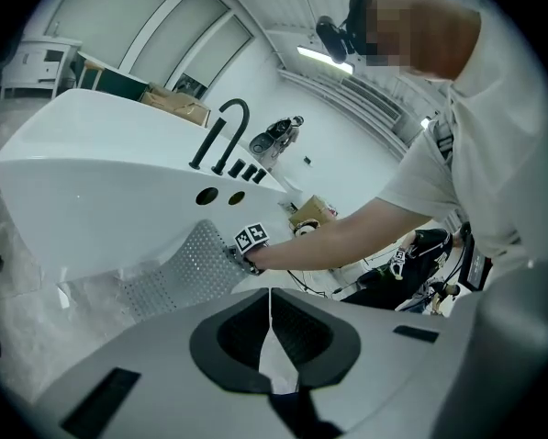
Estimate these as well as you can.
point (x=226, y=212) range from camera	0.77m
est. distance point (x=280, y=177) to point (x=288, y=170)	0.27m
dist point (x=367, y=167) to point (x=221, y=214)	3.04m
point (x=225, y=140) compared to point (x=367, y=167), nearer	point (x=225, y=140)
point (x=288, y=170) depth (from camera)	3.18m
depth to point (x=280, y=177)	3.19m
